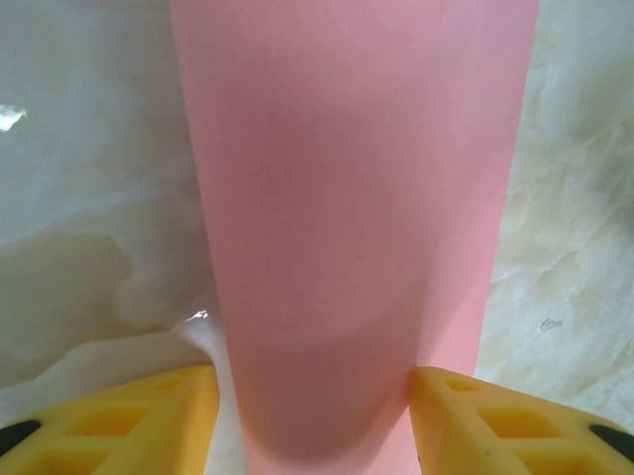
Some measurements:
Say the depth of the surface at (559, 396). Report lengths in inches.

Looks like 6.9 inches.

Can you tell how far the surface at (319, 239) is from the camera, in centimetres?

It's 8.5 centimetres away.

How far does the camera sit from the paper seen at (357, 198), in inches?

Around 3.3 inches.

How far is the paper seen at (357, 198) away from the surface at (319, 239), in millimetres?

About 12 millimetres.

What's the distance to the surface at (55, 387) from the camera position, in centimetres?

About 7.8 centimetres.

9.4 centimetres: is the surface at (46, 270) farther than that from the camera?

No.

